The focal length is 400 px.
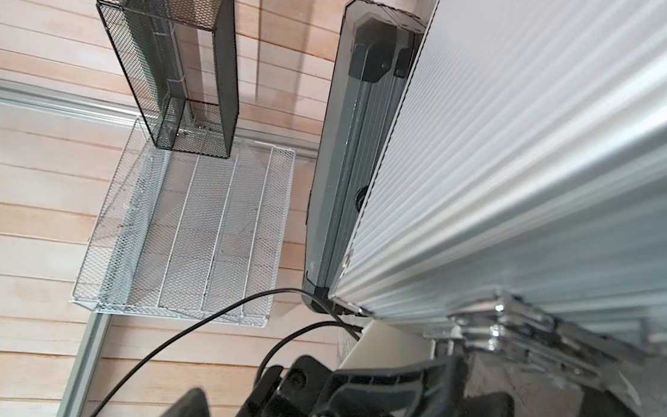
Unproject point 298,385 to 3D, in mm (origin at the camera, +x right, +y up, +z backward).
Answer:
(-12, -66, -171)

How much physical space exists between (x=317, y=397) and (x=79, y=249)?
0.834 meters

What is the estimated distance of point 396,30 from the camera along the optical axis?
33.9cm

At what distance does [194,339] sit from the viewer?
83.6cm

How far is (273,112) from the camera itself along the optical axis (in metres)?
0.894

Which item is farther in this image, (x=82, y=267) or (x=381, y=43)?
(x=82, y=267)

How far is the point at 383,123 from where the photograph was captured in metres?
0.374

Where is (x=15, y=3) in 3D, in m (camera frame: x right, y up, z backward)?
(-0.506, 0.315, -0.730)

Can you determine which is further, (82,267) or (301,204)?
(301,204)

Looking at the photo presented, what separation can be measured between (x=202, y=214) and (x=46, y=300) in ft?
0.973

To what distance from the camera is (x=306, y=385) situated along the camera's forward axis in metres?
0.170

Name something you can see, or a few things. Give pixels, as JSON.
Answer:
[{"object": "latch", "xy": [501, 326]}]

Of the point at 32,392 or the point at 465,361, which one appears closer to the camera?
the point at 465,361

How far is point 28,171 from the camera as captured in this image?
0.893 meters

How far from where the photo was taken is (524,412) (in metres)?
0.211

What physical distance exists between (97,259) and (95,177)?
20.8 cm

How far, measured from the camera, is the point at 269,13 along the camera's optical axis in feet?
2.167

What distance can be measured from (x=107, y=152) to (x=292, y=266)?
44.8 cm
